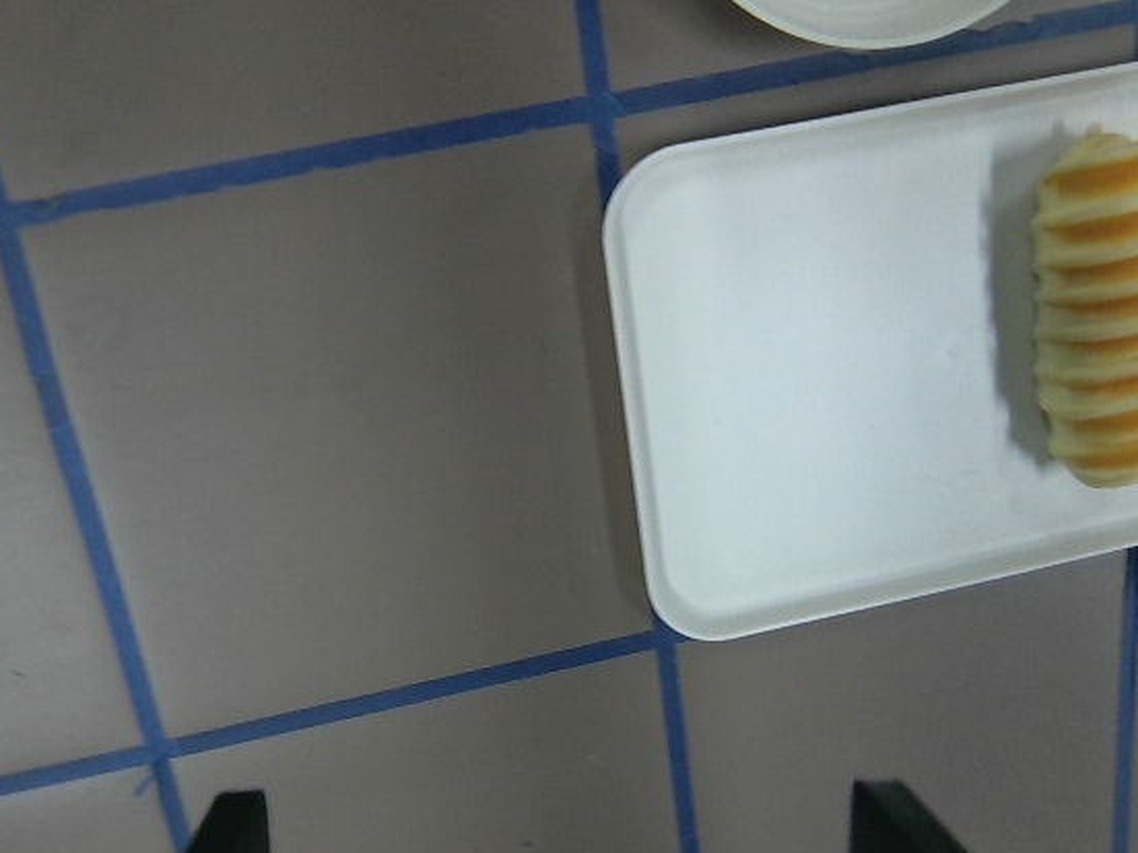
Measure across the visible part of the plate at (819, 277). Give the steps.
Actual span ≈ 22.6 cm
Opposite edges: (854, 113), (939, 587)
Span in pixels = √((939 - 854)² + (587 - 113)²) = 482 px
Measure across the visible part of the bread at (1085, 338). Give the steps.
Actual span ≈ 15.0 cm
Opposite edges: (1085, 137), (1085, 481)
Span in pixels = 481 - 137 = 344 px
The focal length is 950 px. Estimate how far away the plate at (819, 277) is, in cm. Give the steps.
Distance from the camera = focal length × actual span / span in pixels = 950 × 22.6 / 482 = 44.5 cm
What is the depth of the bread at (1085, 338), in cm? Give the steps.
Distance from the camera = focal length × actual span / span in pixels = 950 × 15.0 / 344 = 41.4 cm
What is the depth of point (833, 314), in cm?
41.8
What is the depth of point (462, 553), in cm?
42.8
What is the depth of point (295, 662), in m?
0.432
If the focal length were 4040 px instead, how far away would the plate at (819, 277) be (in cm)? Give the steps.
Distance from the camera = focal length × actual span / span in pixels = 4040 × 22.6 / 482 = 189.4 cm
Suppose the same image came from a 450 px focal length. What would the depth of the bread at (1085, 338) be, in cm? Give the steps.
Distance from the camera = focal length × actual span / span in pixels = 450 × 15.0 / 344 = 19.6 cm
